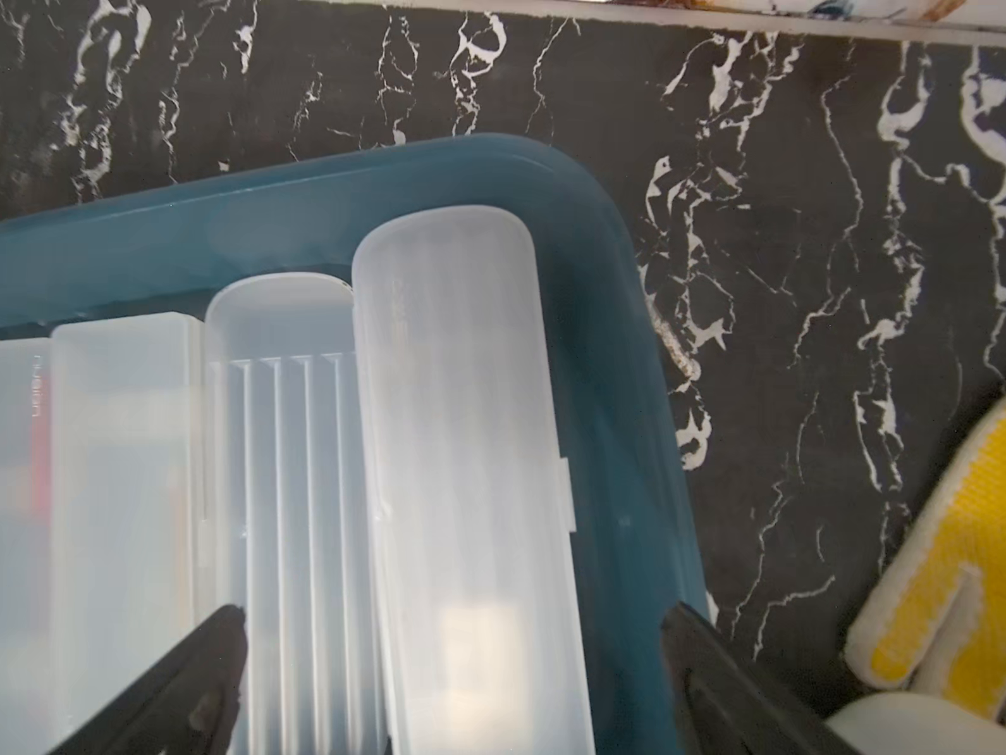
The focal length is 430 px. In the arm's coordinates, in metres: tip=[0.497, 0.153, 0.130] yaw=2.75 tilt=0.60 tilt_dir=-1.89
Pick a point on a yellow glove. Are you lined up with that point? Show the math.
Yellow glove: at (942, 612)
Spot straight below the gripper: (464, 553)
Error right in the picture ≈ 0.208 m
Error up in the picture ≈ -0.028 m
Picture right, in the arm's axes = (cos(yaw), sin(yaw)) = (cos(2.75), sin(2.75)) = (-0.924, 0.382)
Picture up, in the arm's axes = (-sin(yaw), cos(yaw)) = (-0.382, -0.924)
Move = error right × picture right + error up × picture up = 0.208 × (-0.924, 0.382) + (-0.028) × (-0.382, -0.924) = (-0.181, 0.105) m
New position = tip + move = (0.497, 0.153) + (-0.181, 0.105) = (0.316, 0.258) m
Distance to move = √((-0.181)² + 0.105²) = 0.209 m
Lined up (within 0.02 m)? 0.209 ≥ 0.02, so no
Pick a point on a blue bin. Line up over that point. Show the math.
Blue bin: at (137, 254)
Spot straight below the gripper: (464, 553)
Error right in the picture ≈ -0.131 m
Error up in the picture ≈ 0.107 m
Picture right, in the arm's axes = (cos(yaw), sin(yaw)) = (cos(2.75), sin(2.75)) = (-0.924, 0.382)
Picture up, in the arm's axes = (-sin(yaw), cos(yaw)) = (-0.382, -0.924)
Move = error right × picture right + error up × picture up = -0.131 × (-0.924, 0.382) + 0.107 × (-0.382, -0.924) = (0.080, -0.149) m
New position = tip + move = (0.497, 0.153) + (0.080, -0.149) = (0.577, 0.004) m
Distance to move = √(0.080² + (-0.149)²) = 0.169 m
Already lined up (within 0.02 m)? 0.169 ≥ 0.02, so no
